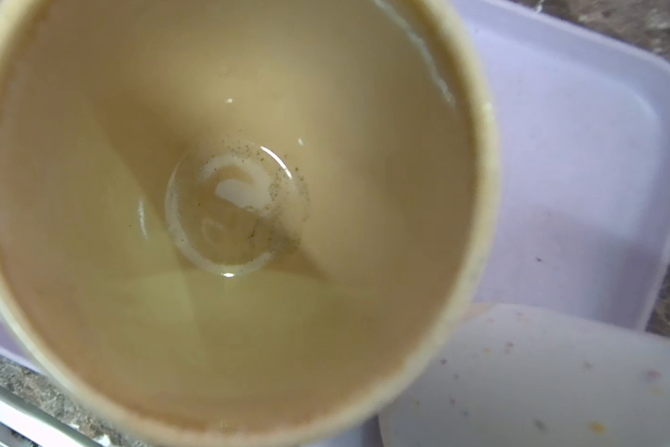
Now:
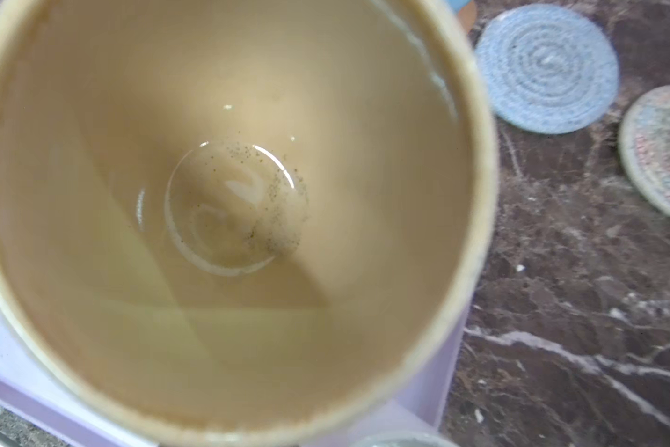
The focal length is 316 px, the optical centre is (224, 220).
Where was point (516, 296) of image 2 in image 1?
out of view
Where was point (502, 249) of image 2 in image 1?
out of view
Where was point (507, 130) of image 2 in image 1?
out of view
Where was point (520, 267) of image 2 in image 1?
out of view
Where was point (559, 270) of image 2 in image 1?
out of view
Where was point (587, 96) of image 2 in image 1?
out of view
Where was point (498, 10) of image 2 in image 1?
out of view
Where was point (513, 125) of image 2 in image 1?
out of view
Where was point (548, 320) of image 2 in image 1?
out of view
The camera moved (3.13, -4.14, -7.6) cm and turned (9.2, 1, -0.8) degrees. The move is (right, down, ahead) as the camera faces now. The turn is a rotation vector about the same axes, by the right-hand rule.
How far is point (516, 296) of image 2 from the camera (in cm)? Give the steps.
Match in image 1: out of view, so can't triangulate
Depth ≈ 22.3 cm
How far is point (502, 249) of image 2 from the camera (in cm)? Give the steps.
Match in image 1: out of view, so can't triangulate
Depth ≈ 22.9 cm
